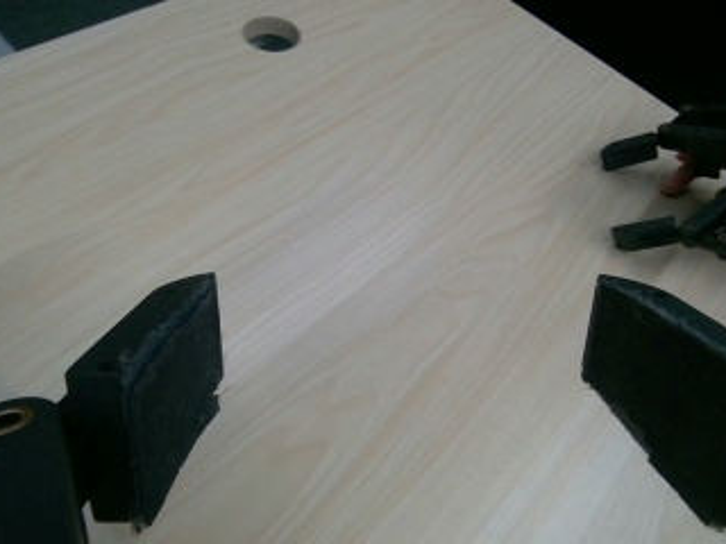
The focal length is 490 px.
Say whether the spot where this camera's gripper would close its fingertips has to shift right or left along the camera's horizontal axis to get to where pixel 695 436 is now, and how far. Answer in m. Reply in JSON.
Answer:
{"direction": "right", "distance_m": 0.040}

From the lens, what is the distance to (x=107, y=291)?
284 millimetres

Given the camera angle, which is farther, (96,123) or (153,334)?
(96,123)

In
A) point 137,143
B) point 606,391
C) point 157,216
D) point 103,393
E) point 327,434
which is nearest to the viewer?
point 103,393

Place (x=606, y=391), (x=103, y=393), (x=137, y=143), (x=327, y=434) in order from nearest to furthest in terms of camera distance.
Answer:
(x=103, y=393) < (x=606, y=391) < (x=327, y=434) < (x=137, y=143)

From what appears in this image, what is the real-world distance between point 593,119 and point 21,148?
458 mm

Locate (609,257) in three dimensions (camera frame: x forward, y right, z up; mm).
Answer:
(365, 183, 11)

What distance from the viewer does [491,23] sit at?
49.4 centimetres

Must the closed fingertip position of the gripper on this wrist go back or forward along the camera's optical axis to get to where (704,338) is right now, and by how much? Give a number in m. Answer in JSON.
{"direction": "back", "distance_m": 0.041}

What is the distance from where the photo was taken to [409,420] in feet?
0.910

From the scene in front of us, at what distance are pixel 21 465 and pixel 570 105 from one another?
490 mm

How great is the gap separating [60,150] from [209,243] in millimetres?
126

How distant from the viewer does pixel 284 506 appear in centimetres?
24.5

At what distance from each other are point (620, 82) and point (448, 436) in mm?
403

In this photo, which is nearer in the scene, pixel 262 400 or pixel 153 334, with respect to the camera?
pixel 153 334

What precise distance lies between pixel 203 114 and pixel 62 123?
0.312ft

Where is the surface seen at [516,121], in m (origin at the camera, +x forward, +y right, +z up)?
(0.425, 0.133, 0.131)

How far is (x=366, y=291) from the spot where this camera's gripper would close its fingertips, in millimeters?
202

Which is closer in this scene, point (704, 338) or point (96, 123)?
point (704, 338)

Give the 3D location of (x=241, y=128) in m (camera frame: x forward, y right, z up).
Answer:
(0.365, -0.090, 0.107)

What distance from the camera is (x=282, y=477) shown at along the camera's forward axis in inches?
9.89

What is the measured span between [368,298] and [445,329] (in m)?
0.053

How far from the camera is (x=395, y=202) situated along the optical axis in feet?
1.166

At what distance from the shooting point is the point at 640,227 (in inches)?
13.49

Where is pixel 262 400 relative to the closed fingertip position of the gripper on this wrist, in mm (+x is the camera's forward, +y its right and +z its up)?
(156, -65, -64)

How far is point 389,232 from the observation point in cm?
34.1

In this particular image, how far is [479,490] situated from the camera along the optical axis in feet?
0.869
